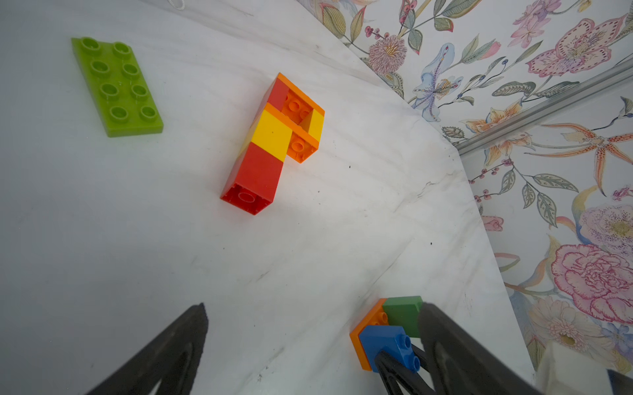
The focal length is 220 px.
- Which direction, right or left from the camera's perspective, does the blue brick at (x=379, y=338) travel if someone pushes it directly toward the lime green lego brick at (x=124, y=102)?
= left
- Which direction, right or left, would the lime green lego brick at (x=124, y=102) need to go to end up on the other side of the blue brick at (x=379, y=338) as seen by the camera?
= right
